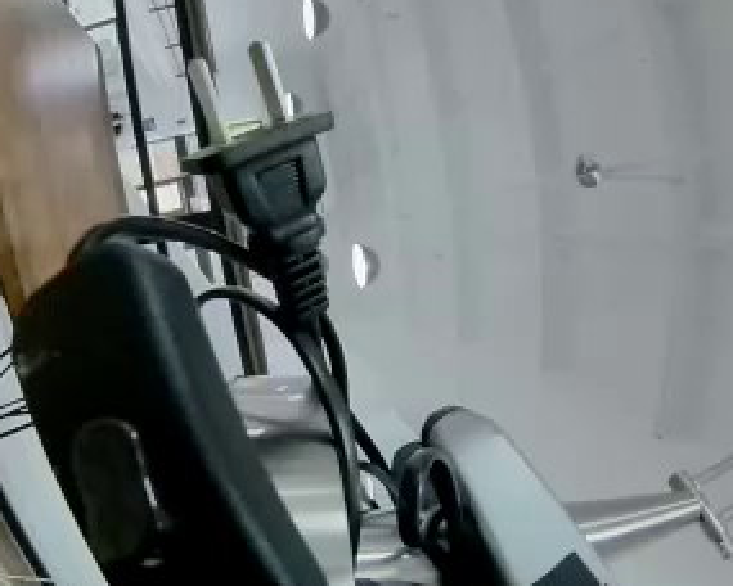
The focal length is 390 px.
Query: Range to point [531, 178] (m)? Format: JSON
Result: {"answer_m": 3.67}
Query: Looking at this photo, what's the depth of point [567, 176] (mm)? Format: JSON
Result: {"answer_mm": 3315}
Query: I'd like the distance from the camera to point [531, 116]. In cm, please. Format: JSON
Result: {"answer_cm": 355}
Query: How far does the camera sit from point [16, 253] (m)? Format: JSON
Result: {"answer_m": 0.37}
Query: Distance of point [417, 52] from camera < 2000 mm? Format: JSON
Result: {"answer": false}
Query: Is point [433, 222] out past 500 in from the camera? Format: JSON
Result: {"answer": false}
